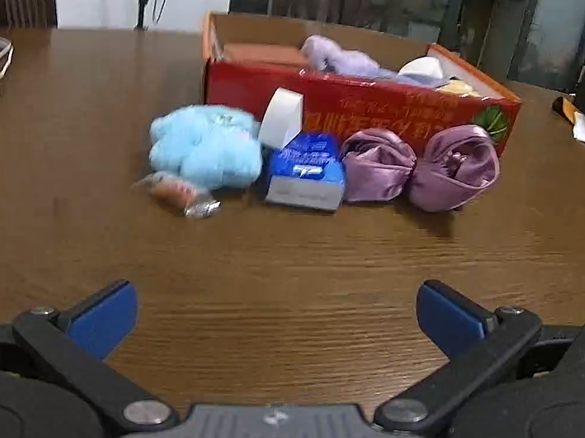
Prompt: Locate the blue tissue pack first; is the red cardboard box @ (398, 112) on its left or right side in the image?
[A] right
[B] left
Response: A

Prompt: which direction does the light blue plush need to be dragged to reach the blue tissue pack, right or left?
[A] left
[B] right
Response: B

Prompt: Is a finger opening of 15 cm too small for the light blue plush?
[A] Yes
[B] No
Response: B

